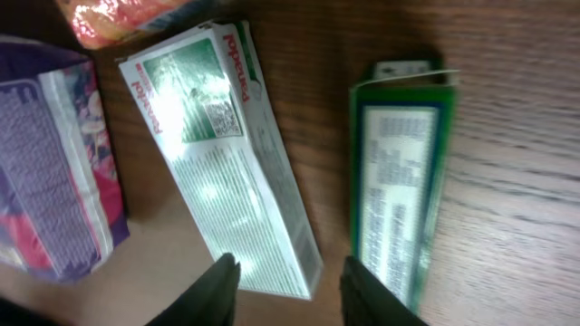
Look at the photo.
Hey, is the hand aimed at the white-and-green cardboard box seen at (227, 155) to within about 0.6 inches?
No
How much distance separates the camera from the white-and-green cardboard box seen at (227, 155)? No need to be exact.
Approximately 4 inches.
